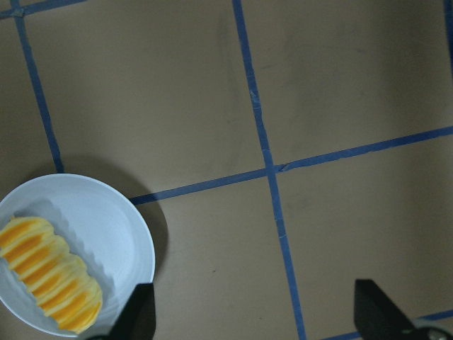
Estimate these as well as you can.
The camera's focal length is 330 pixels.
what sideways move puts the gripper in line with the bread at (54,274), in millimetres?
left 207mm

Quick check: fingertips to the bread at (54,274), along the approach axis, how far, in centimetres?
20.0cm

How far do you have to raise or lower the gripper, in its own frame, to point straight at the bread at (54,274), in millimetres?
down 77mm

